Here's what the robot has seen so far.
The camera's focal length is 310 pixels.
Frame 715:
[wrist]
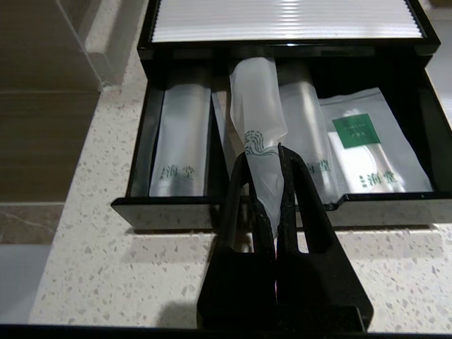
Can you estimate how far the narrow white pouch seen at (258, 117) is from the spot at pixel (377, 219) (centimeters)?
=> 10.4 centimetres
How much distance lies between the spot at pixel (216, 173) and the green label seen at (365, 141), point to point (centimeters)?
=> 11.0 centimetres
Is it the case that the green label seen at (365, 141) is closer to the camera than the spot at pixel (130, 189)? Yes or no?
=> No
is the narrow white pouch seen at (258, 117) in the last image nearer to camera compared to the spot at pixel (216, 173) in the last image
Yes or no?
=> Yes
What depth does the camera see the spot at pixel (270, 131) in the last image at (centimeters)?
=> 14.7 centimetres
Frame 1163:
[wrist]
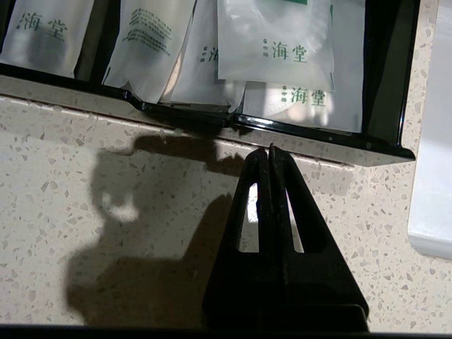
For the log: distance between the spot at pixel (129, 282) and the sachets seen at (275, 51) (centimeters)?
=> 14.7 centimetres
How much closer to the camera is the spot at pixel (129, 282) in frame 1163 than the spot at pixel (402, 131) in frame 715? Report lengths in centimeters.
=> 5.2 centimetres
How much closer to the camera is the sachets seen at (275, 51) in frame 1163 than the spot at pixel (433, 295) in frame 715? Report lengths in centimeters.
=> 2.8 centimetres
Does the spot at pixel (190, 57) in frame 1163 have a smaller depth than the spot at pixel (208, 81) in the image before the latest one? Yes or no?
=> Yes
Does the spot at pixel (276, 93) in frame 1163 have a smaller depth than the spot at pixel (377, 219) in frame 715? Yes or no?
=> Yes
